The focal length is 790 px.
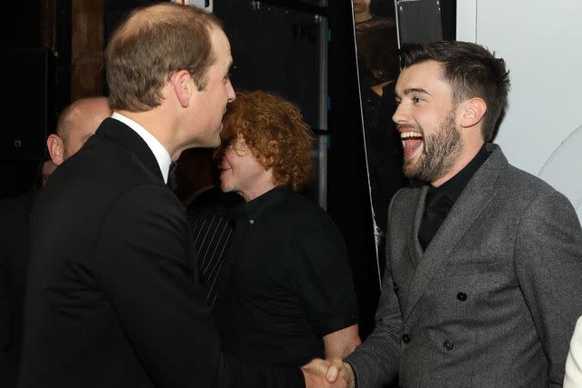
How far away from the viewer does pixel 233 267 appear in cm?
257

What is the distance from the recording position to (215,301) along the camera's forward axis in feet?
8.68

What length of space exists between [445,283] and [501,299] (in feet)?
0.49

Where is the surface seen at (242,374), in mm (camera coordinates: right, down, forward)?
(-107, 397, 1739)

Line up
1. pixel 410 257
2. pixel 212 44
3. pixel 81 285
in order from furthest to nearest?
pixel 410 257, pixel 212 44, pixel 81 285

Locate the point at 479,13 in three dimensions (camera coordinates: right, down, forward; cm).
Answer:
(53, -51, 221)

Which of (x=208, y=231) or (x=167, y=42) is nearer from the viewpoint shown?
(x=167, y=42)

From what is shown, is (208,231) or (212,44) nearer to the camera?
(212,44)

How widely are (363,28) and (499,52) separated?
0.66m

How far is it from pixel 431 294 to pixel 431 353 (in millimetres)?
146

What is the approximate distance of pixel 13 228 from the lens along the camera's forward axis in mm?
2426

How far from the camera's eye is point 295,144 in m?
2.84

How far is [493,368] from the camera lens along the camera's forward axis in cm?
191

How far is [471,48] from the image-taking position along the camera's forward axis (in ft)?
7.04

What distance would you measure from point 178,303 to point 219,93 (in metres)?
0.56

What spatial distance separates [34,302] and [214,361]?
0.38m

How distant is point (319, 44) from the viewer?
3.65 meters

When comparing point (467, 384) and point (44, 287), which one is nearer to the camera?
point (44, 287)

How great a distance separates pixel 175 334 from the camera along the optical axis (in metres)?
1.56

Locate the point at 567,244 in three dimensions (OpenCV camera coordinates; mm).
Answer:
(647, 119, 1851)

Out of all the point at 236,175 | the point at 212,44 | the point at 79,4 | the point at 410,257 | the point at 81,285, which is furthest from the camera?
the point at 79,4

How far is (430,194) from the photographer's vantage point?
2230 millimetres

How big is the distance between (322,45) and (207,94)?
191 centimetres
